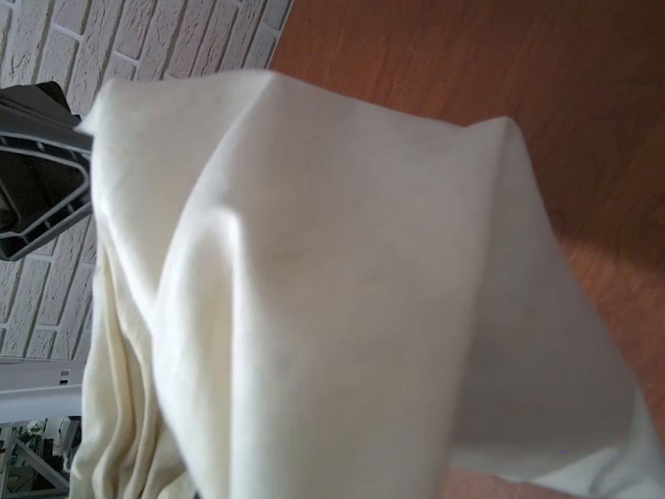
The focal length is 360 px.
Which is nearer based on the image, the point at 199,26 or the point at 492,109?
the point at 492,109

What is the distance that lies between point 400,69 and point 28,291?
2.311 feet

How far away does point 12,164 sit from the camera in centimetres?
12.2

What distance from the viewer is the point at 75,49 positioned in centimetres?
46.5

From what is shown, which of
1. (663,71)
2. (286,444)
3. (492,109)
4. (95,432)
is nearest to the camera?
(286,444)

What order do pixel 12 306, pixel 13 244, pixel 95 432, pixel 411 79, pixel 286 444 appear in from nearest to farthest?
pixel 286 444
pixel 95 432
pixel 13 244
pixel 411 79
pixel 12 306

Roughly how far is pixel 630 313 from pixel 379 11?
36.9 cm

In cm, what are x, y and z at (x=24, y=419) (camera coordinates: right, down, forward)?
(-34.4, 18.1, 34.7)

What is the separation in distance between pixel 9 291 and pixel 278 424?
0.75 meters

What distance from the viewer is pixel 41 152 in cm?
11.3

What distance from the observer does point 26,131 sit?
107mm

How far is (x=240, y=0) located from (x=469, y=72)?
462mm

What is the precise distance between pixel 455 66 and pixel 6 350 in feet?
2.77

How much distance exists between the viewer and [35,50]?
434mm

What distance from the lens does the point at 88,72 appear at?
48.8 centimetres

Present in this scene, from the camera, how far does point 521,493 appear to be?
26.9 cm

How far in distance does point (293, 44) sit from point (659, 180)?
1.578ft

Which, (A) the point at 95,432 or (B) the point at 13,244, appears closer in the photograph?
(A) the point at 95,432

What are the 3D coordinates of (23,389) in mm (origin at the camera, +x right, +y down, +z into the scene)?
(-341, 148, 341)

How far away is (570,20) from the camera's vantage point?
0.967ft

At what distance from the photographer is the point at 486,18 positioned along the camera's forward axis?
0.34 meters

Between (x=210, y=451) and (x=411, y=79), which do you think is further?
(x=411, y=79)

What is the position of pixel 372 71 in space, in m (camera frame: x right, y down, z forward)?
(0.044, -0.196, 0.423)
